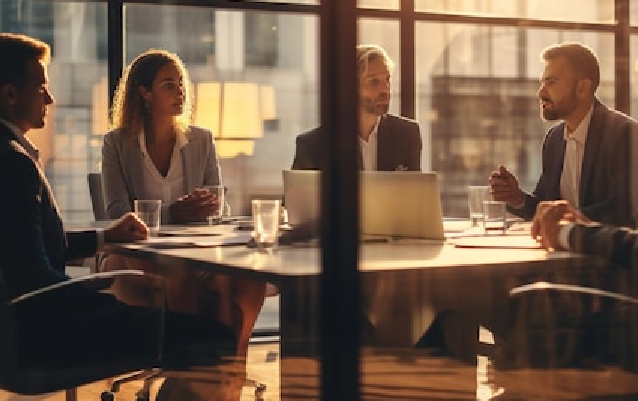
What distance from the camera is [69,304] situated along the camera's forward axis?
311 centimetres

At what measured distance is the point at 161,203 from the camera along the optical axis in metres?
4.32

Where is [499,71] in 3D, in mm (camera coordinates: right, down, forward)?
(881, -632, 5501)

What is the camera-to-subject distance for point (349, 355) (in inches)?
80.6

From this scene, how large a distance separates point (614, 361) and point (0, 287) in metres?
1.60

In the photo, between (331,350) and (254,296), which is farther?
(254,296)

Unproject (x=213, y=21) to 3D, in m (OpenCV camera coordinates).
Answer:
(-0.53, -0.91, 5.73)

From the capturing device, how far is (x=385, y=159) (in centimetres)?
297

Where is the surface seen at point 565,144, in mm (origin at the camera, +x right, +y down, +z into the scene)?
(741, -167, 3382)

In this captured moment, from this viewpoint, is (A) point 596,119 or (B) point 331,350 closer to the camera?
(B) point 331,350

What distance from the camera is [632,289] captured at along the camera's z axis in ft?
8.01

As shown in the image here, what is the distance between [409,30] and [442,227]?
2608 mm

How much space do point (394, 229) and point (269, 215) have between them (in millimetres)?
625

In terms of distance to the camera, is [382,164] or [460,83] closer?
[382,164]

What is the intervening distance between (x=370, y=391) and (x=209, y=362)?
108cm

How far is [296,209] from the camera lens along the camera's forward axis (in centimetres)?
240

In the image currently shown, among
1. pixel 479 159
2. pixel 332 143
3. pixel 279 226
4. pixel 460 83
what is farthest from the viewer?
pixel 460 83

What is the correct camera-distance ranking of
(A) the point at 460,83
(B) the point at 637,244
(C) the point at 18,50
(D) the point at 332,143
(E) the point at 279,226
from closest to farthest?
(D) the point at 332,143
(B) the point at 637,244
(E) the point at 279,226
(C) the point at 18,50
(A) the point at 460,83

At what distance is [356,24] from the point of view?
6.61ft

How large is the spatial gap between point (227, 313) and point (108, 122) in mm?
3051

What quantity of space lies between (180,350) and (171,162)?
5.51ft

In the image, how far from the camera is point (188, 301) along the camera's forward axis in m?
3.14

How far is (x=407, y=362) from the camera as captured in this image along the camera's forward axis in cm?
228
